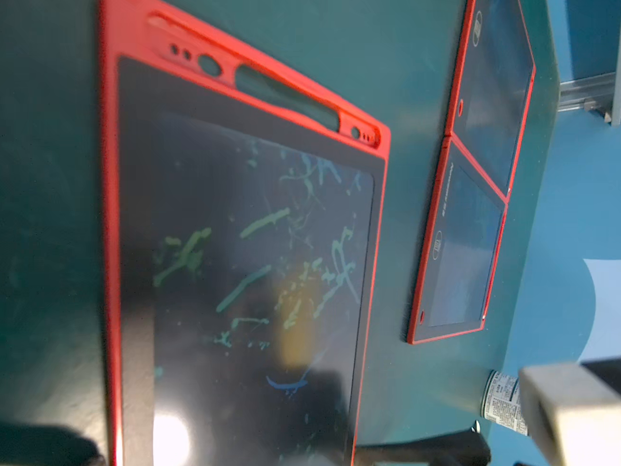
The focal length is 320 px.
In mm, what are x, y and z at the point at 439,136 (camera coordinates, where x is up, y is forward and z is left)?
(60, 243, -86)

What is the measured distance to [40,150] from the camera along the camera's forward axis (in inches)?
2.62

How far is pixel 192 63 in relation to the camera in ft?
0.31

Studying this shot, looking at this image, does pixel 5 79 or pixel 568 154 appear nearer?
pixel 5 79

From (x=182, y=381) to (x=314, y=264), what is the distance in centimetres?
7.3

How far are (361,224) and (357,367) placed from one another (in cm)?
7.9

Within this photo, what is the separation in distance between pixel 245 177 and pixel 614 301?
0.68m

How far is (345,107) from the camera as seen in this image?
0.505 feet

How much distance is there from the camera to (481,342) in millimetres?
427

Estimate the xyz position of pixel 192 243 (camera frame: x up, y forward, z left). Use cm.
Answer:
(-0.3, 9.7, 3.7)

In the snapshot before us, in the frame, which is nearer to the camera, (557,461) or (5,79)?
(5,79)

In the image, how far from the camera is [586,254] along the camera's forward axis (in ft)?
1.91

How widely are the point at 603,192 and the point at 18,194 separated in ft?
2.43

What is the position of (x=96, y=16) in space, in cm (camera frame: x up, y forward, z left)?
(4.7, 7.5, 5.0)

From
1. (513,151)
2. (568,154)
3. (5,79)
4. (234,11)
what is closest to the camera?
(5,79)

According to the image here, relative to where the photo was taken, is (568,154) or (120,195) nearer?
(120,195)

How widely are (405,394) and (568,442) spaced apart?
14.9 centimetres

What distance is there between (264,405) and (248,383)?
0.02m

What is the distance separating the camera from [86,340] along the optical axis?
0.07 metres

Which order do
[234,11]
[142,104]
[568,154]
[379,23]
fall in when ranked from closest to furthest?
[142,104] → [234,11] → [379,23] → [568,154]

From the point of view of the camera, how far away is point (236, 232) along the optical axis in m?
0.11

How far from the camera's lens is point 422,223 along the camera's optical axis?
0.24m

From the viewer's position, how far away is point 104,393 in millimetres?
78
